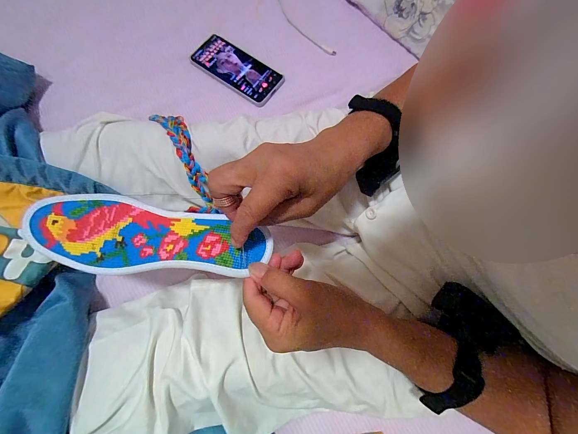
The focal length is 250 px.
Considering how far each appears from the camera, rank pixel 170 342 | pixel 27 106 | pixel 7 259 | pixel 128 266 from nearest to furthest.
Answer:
1. pixel 128 266
2. pixel 170 342
3. pixel 7 259
4. pixel 27 106

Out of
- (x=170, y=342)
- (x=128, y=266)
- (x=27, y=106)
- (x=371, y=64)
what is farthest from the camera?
(x=371, y=64)

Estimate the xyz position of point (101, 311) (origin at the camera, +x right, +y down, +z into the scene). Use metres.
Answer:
(-0.236, 0.119, 0.316)

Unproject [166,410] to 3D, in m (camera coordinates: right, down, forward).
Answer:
(-0.121, 0.193, 0.249)

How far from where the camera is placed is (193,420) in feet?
0.89

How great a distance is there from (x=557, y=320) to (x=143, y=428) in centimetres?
34.8

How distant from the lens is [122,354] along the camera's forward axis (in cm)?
27.4

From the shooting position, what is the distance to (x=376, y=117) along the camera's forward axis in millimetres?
249

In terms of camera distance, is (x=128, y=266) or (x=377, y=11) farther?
(x=377, y=11)

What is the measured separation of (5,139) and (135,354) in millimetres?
314

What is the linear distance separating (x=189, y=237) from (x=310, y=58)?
16.59 inches

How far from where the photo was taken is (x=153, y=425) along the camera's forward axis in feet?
0.79

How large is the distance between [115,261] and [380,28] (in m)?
0.60

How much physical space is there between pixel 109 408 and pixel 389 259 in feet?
1.10

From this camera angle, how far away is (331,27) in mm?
492

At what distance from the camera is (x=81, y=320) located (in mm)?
288

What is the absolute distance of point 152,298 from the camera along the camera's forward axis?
328 millimetres

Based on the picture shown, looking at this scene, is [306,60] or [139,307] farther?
[306,60]

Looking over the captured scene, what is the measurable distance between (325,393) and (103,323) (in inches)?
10.67

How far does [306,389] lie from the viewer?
0.27 metres

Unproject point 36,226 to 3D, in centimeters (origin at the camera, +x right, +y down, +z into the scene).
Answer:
(-24.9, 0.9, 24.6)

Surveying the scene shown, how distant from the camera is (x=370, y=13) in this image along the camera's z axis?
19.74 inches

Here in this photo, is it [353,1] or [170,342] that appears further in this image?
[353,1]
